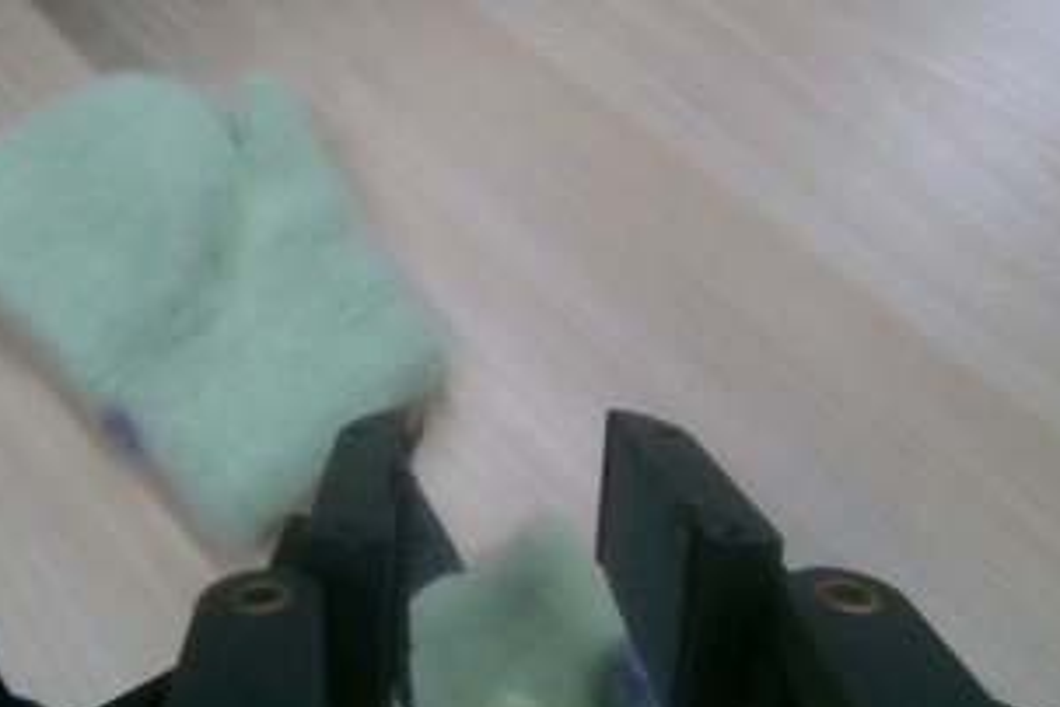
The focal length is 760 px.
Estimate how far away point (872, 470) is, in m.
0.155
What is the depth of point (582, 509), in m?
0.154
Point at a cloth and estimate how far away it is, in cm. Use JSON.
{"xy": [152, 243], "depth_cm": 16.7}
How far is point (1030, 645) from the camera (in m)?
0.140
